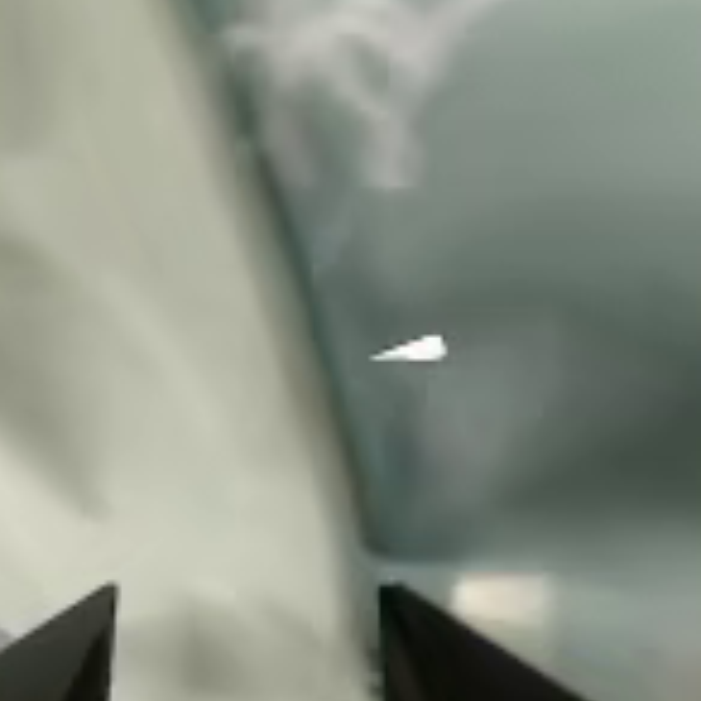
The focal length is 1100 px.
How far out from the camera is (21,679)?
143mm

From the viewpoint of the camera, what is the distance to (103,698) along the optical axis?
174mm

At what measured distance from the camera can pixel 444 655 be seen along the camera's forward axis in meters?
0.161

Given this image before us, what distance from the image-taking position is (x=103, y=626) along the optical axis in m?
0.169
